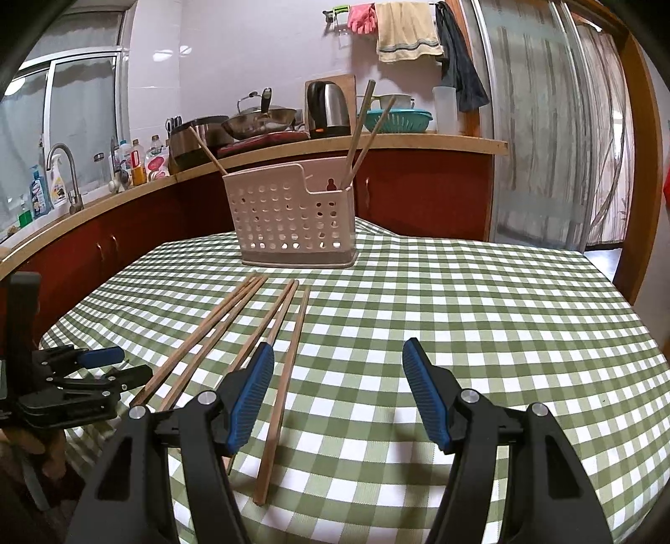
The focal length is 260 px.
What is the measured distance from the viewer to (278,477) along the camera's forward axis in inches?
4.69

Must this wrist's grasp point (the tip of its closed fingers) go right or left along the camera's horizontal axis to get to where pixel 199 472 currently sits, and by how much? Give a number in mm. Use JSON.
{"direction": "left", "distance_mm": 36}

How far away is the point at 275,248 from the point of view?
35.8 cm

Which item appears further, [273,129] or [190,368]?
[273,129]

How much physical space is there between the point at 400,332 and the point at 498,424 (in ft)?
0.539

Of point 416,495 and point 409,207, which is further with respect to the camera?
point 409,207

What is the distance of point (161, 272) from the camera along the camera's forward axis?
1.356 ft

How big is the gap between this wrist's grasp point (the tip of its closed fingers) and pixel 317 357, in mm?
87

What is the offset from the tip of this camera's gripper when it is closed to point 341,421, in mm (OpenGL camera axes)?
(2, -56, -24)

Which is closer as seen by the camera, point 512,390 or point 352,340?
point 512,390

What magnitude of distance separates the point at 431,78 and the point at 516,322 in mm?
1156

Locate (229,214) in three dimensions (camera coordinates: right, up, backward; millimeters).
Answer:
(-380, 239, -834)

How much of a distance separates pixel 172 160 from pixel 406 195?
1103 millimetres

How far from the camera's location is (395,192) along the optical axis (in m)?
0.639

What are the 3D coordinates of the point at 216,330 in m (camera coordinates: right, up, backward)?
(-0.124, -0.050, -0.242)

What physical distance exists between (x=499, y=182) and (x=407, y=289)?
130.5cm

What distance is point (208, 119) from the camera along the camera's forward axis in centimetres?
84.5

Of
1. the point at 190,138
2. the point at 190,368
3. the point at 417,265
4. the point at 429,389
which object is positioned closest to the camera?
the point at 429,389

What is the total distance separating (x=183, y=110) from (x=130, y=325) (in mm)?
1718

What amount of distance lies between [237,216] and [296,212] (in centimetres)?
10.2

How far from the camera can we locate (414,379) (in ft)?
0.328

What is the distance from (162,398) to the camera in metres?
0.169

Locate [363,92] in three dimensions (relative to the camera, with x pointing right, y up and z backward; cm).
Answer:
(12.3, 88.0, -94.7)

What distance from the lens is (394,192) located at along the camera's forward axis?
641 millimetres

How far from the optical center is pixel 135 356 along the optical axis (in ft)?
0.704

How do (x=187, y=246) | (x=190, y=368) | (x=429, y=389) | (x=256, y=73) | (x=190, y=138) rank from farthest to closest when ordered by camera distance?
(x=256, y=73) → (x=190, y=138) → (x=187, y=246) → (x=190, y=368) → (x=429, y=389)

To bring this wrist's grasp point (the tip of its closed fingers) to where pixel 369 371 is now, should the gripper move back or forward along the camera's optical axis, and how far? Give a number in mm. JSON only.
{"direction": "forward", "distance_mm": 62}
